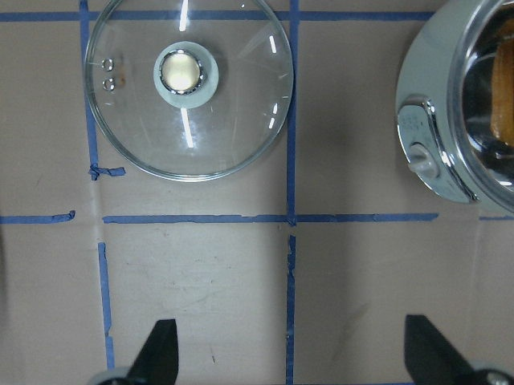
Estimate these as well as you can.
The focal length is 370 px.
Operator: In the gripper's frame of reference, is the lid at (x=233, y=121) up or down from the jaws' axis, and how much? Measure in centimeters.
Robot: 11.3 cm up.
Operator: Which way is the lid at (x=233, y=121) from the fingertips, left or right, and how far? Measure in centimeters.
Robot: 4.4 cm left.
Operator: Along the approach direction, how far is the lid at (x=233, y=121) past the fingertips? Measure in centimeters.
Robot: 29.7 cm.
